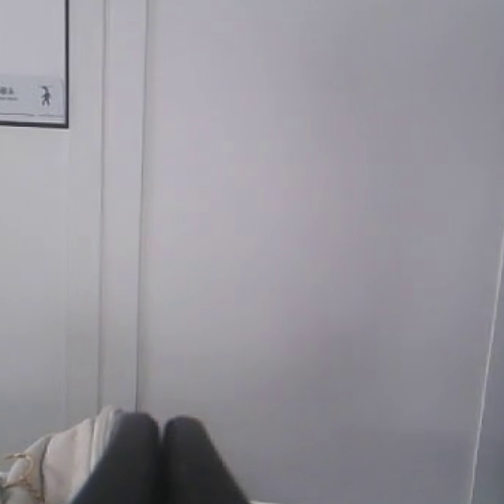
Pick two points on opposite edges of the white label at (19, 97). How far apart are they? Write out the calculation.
Real size ≈ 6.6 cm
Endpoints: (18, 119), (20, 76)
Size in the image = √((20 - 18)² + (119 - 76)²) = 43 px
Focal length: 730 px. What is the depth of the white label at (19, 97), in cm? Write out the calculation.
Depth = focal length · real size / size in the image = 730 · 6.6 / 43 = 112.0 cm
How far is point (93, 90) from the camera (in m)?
1.129
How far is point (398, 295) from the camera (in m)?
1.103
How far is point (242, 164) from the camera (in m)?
1.113
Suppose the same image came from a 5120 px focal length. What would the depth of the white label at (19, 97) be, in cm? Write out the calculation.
Depth = focal length · real size / size in the image = 5120 · 6.6 / 43 = 785.9 cm
